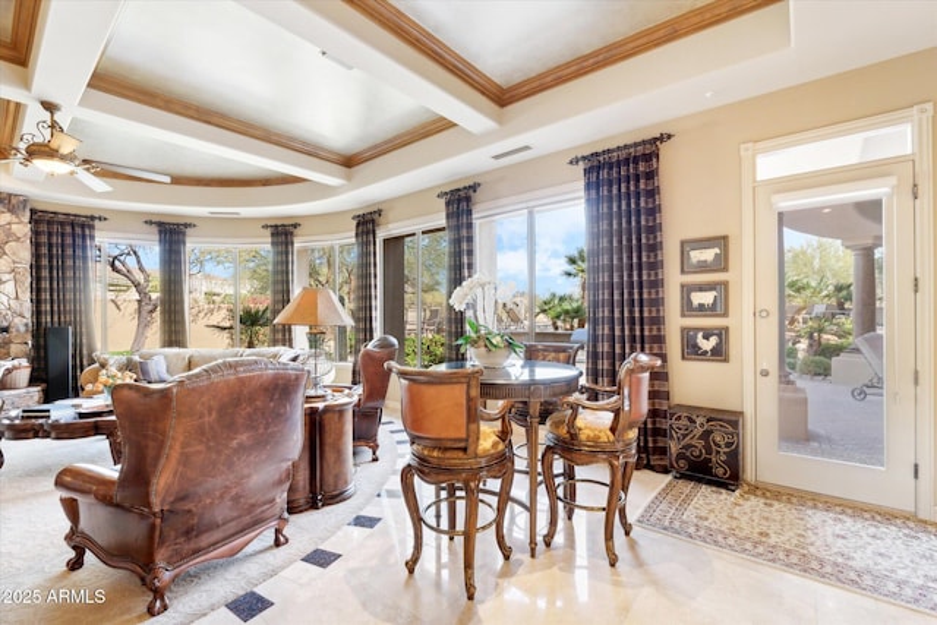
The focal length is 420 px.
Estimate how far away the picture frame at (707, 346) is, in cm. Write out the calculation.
Edges: (681, 343), (728, 343)
Physical size ≈ 38.0 cm
Size in the image = 728 - 681 = 47 px
Depth = focal length · physical size / size in the image = 420 · 38.0 / 47 = 339.6 cm
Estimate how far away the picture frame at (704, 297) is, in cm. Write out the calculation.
Edges: (680, 299), (728, 299)
Physical size ≈ 38.2 cm
Size in the image = 728 - 680 = 48 px
Depth = focal length · physical size / size in the image = 420 · 38.2 / 48 = 334.3 cm
